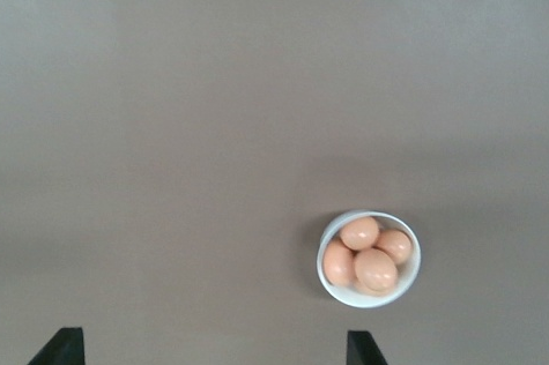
In standard image coordinates, is the x value of the bowl near (409,268) greater than half the image width?
(a) yes (b) no
a
If the bowl near (409,268) is the target, which direction of camera turn would correct the aim, left or right?
(a) left (b) right
b
